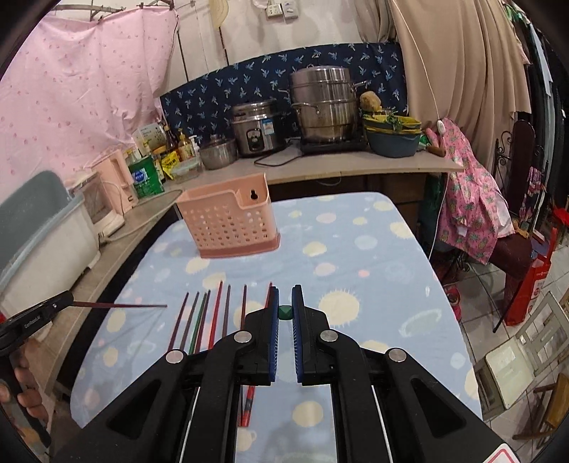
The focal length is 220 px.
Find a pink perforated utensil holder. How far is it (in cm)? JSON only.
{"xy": [228, 217], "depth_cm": 40.9}
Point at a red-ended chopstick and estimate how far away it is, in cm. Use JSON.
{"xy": [216, 309], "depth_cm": 34.6}
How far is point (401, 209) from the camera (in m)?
0.845
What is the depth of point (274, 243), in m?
0.450
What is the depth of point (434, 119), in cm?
83.3
